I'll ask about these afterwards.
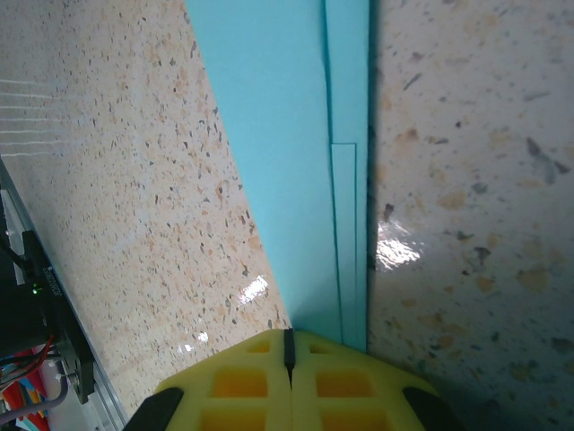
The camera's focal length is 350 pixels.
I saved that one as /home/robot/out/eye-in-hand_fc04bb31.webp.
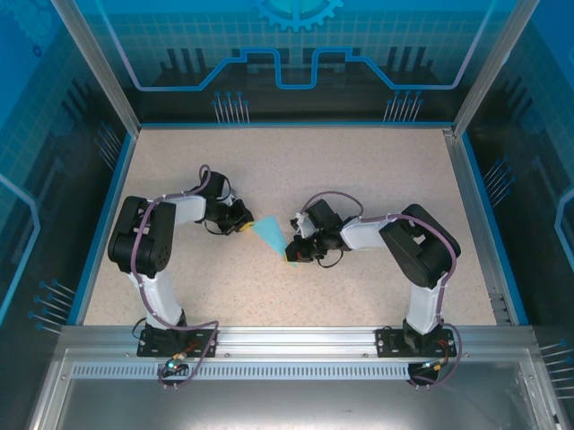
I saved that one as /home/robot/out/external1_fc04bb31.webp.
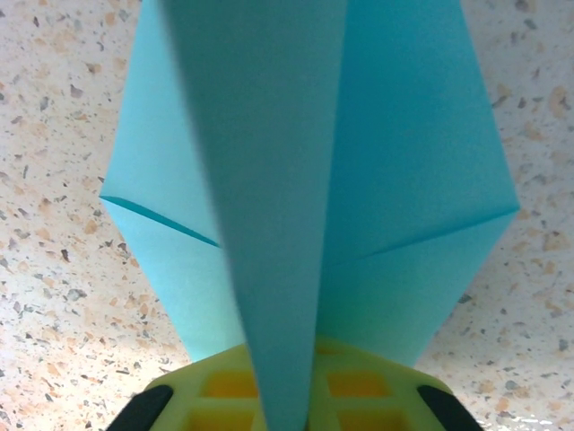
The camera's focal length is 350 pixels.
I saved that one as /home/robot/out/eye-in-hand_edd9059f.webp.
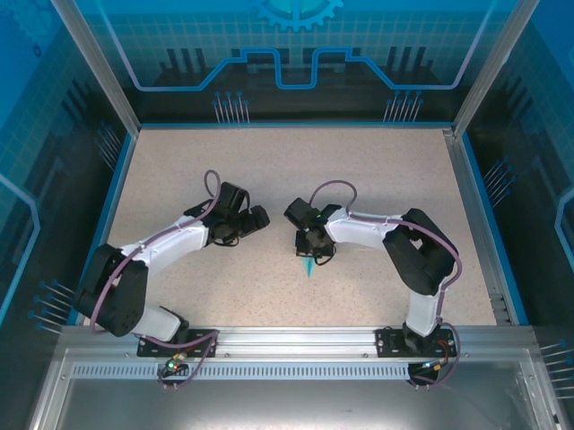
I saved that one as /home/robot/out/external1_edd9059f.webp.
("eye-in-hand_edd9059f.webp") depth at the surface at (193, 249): 8.8cm.
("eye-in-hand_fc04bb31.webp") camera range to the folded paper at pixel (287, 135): 7.6cm.
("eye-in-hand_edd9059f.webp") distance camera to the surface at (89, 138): 8.4cm.
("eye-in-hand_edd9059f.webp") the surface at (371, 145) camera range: 7.5cm.
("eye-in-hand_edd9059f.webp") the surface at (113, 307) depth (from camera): 9.8cm.
